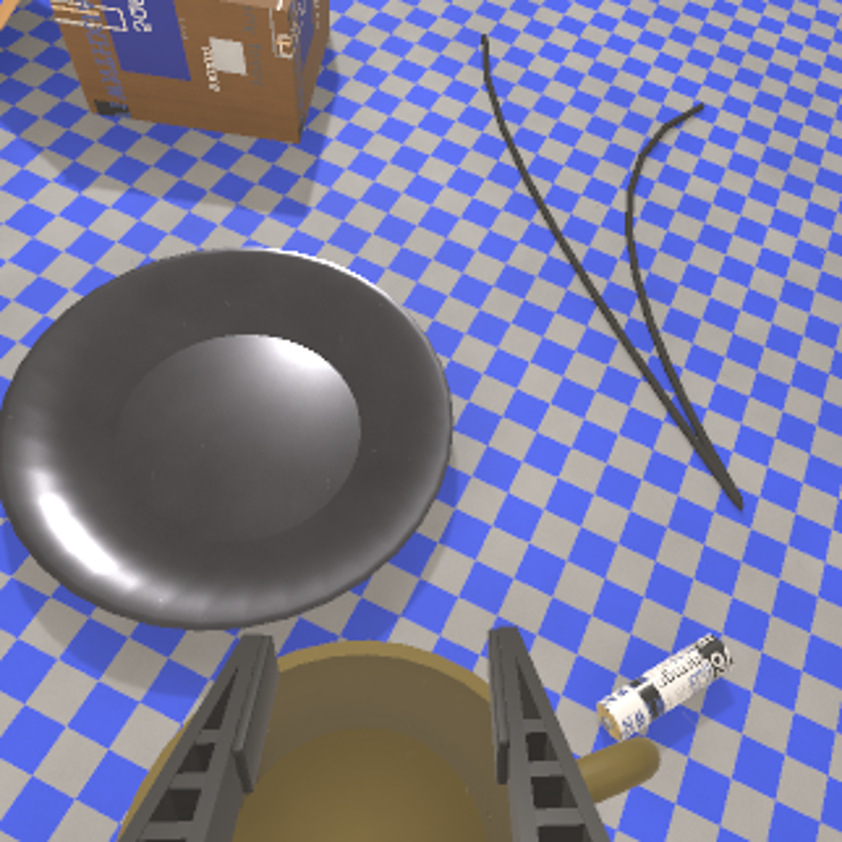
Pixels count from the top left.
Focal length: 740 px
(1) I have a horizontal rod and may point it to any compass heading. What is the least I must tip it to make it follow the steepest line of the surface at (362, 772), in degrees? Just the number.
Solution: 0
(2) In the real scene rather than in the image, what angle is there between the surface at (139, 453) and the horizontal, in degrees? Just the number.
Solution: 0
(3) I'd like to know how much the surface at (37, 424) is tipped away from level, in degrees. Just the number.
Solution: 21
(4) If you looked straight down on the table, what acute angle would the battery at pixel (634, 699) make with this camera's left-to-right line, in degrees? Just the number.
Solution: 28
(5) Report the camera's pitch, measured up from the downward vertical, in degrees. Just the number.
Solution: 31
